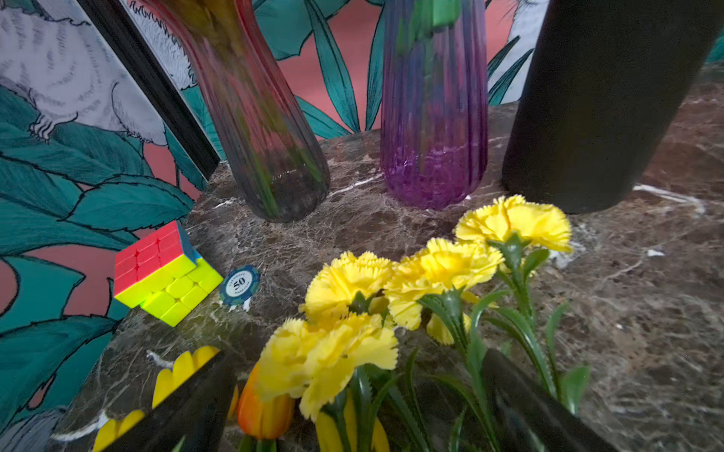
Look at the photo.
Along the approach axis only, how far from the fingertips to the blue-and-white poker chip? Report lengths in centimeters.
=> 12.9 centimetres
Must the end effector translate rightward to align with the blue-and-white poker chip?
=> nope
